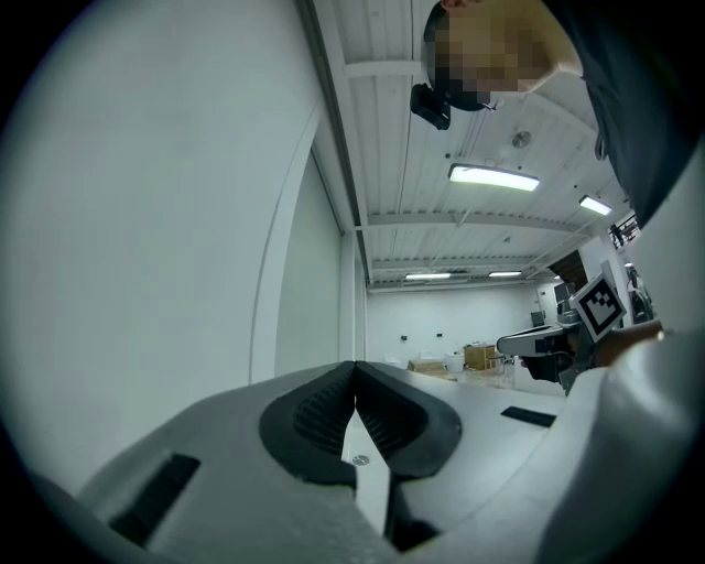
Which object has the greater depth, the point at (442,291) or the point at (322,251)? -> point at (442,291)
Of the point at (435,300) and the point at (419,160), which is a longer way from the camera? -> point at (435,300)
Which is further off, the point at (388,242) or the point at (317,249)? -> point at (388,242)
Based on this photo, what's the distance between the point at (435,300) and the point at (325,235) (m)? Just the number. -> 4.54
I'd like the distance from the camera to the point at (325,235). Use m. Just the number. -> 1.58
